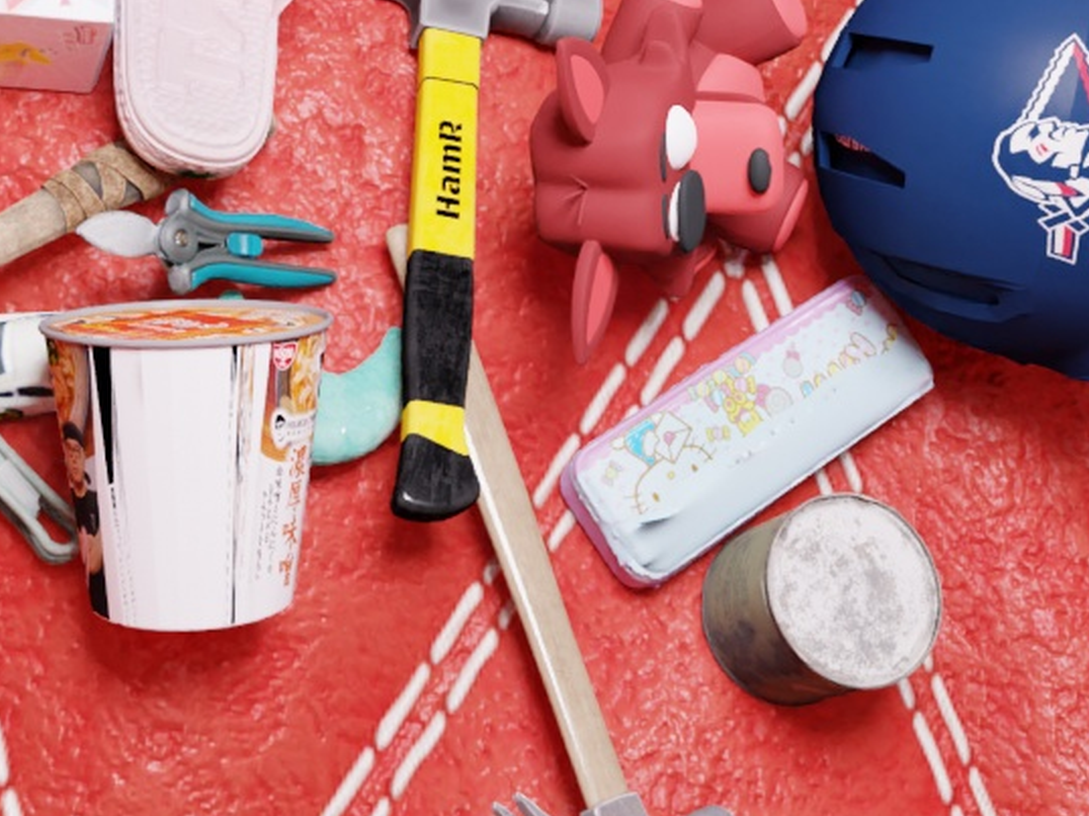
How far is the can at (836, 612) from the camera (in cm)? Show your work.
Edges: (701, 602), (942, 604)
Actual span ≈ 11.5 cm
Span in the image = √((942 - 701)² + (604 - 602)²) = 241 px
Focal length ≈ 1860 px
Depth = focal length × actual span / span in the image = 1860 × 11.5 / 241 = 88.8 cm
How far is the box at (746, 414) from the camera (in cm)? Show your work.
Edges: (588, 536), (904, 327)
Actual span ≈ 19.0 cm
Span in the image = √((904 - 588)² + (536 - 327)²) = 379 px
Depth = focal length × actual span / span in the image = 1860 × 19.0 / 379 = 93.2 cm
